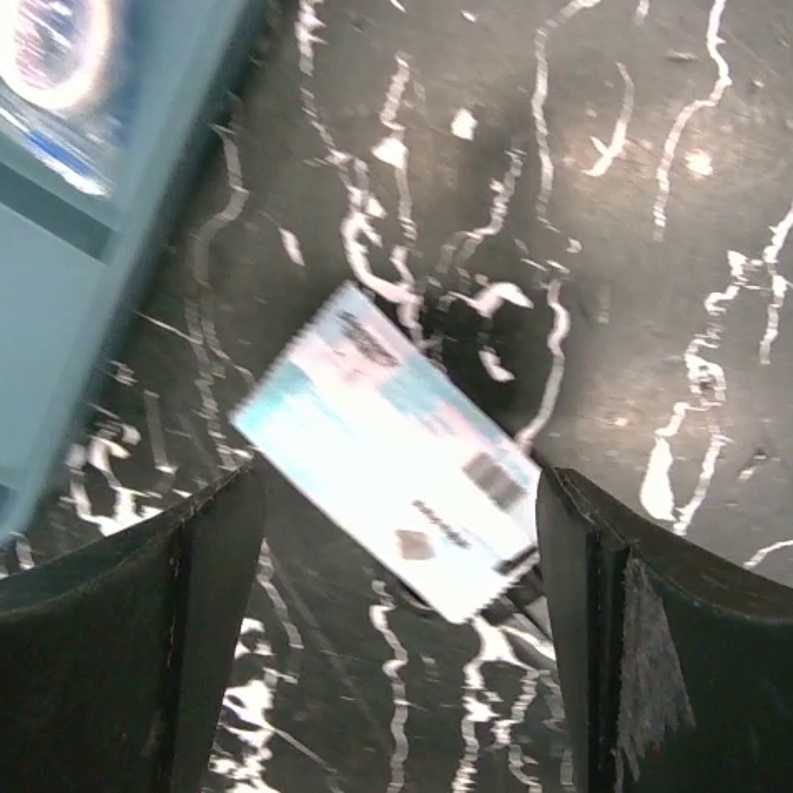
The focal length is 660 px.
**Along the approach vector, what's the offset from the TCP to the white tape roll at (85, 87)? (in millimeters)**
91 mm

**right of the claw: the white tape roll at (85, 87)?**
no

